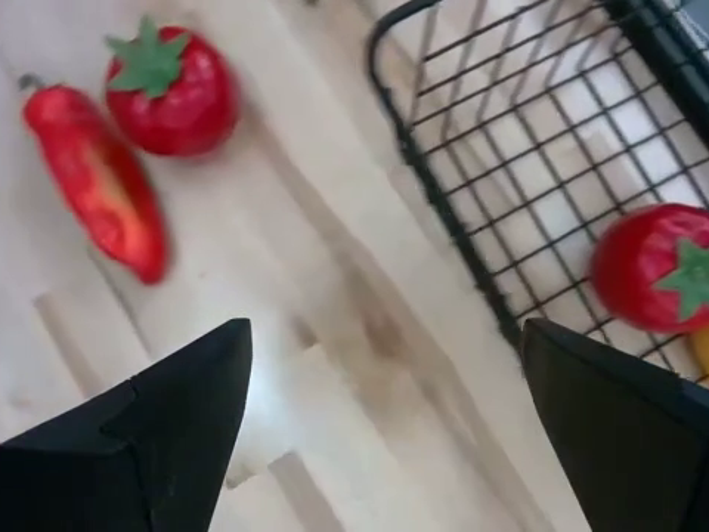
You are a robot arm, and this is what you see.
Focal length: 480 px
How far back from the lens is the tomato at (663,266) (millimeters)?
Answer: Approximately 232 mm.
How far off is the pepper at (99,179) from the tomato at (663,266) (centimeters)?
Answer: Approximately 29.3 cm.
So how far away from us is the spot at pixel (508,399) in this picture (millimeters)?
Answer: Approximately 283 mm.
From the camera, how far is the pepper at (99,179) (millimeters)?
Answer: Approximately 258 mm.
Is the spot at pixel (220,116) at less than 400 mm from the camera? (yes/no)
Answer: Yes.
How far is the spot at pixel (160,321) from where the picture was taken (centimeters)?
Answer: Approximately 28.2 cm.
